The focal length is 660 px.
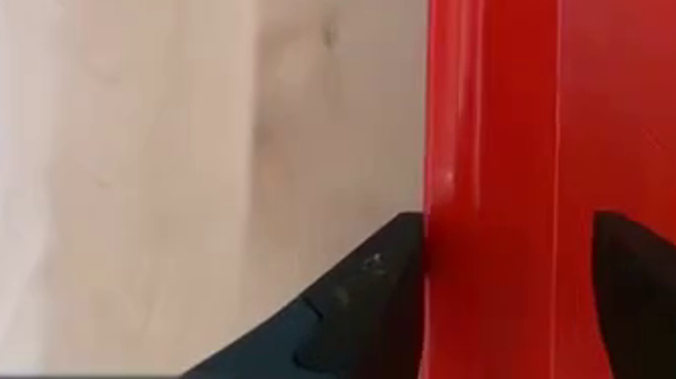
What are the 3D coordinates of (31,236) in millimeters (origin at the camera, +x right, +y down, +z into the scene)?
(-66, 10, 158)

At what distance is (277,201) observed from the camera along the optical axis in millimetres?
138

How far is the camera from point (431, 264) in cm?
11.2

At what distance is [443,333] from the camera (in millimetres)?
112

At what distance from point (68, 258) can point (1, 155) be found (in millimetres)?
28

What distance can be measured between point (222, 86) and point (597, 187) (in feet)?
0.258

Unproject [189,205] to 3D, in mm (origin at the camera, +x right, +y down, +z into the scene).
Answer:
(-30, 3, 145)

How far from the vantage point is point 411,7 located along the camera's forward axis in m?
0.127

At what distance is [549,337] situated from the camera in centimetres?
12.0

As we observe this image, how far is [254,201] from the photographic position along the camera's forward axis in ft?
0.459

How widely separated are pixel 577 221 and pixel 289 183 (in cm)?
5.8

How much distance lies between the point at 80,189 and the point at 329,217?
0.186 ft

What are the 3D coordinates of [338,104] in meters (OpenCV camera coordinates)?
(0.000, -0.017, 0.133)

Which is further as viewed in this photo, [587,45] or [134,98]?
[134,98]

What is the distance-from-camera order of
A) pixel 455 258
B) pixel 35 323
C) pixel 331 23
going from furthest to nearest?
pixel 35 323, pixel 331 23, pixel 455 258

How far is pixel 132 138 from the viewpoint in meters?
0.148

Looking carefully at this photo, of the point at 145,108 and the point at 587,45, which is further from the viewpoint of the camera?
the point at 145,108

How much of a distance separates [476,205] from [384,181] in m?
0.024

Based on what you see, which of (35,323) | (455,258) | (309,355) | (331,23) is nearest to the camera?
(309,355)

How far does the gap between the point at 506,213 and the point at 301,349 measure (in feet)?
0.195

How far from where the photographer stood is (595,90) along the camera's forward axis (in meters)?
0.115

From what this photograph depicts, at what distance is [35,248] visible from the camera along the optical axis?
157mm

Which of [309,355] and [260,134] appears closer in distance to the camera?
[309,355]
